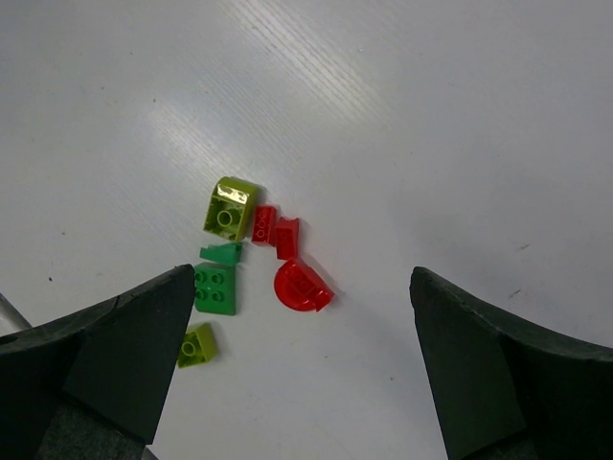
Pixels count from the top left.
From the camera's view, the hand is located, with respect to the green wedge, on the right.
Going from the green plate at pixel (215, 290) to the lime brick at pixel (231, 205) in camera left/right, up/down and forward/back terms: 1.5 centimetres to the right, 7.3 centimetres up and 0.6 centimetres back.
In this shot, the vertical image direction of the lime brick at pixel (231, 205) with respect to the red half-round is up.
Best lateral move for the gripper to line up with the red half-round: left.
